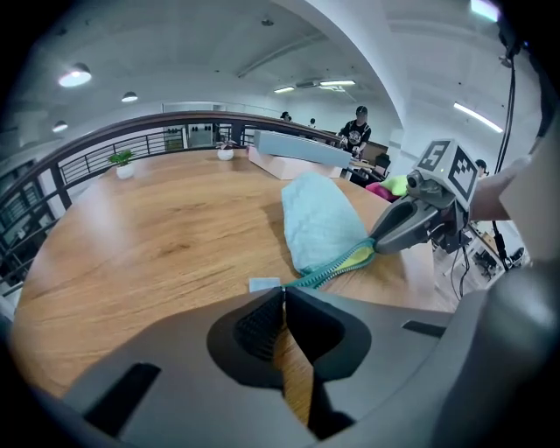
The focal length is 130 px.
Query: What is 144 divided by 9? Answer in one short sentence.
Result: 144 divided by 9 is 16.
Query: Please determine whether the spot at column 217, row 217 is closer to the camera than the spot at column 357, row 270.
Result: No.
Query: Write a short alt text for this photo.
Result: Grippers holding a light blue pouch on a wooden table
Query: Compute the depth of the zipper at column 329, row 269 in camera coordinates.
Result: Roughly 13.8 centimeters.
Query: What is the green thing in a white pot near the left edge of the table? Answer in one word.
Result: Plant
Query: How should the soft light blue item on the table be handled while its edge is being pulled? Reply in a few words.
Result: Hold it steady and pull gently
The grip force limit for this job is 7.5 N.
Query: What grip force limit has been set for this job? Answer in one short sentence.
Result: The grip force limit is 7.5 N.
Query: what depth is the spot at column 363, row 192 at
Result: Roughly 45.8 centimeters.
Query: Measure how far the spot at column 357, row 270 and the zipper at column 329, row 269 are from each other.
Result: Roughly 5.0 centimeters.
